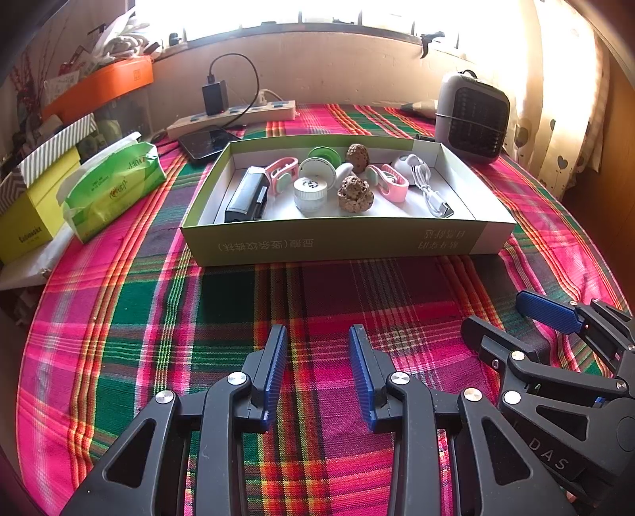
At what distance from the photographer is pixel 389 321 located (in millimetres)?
134

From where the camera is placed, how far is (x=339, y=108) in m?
0.449

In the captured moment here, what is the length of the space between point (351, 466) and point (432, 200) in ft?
0.671

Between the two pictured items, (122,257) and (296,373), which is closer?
(296,373)

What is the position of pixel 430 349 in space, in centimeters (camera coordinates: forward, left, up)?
(12.1, -6.3, -4.5)

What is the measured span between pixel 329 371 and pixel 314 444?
0.039 m

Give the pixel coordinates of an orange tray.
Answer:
[99,87]

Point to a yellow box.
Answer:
[32,210]

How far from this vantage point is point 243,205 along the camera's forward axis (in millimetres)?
156

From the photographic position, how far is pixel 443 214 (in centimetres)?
18.6

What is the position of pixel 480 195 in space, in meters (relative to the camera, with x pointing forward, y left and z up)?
(0.183, -0.151, 0.069)

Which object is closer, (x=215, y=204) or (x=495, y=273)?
(x=495, y=273)

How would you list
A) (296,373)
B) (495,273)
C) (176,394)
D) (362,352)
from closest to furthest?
(176,394) < (362,352) < (296,373) < (495,273)

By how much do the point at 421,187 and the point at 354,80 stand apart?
18.02 inches

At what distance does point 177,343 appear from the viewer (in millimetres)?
123

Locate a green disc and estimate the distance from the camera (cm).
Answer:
(326, 155), 20.7 cm

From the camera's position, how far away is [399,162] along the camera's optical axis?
22.5cm

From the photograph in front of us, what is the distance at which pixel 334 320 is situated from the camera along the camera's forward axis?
0.443 feet

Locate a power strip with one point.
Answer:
(276, 112)

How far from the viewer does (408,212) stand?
0.644ft

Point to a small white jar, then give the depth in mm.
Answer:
(310, 193), 181 mm

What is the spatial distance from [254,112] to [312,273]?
364 mm

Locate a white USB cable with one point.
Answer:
(431, 194)
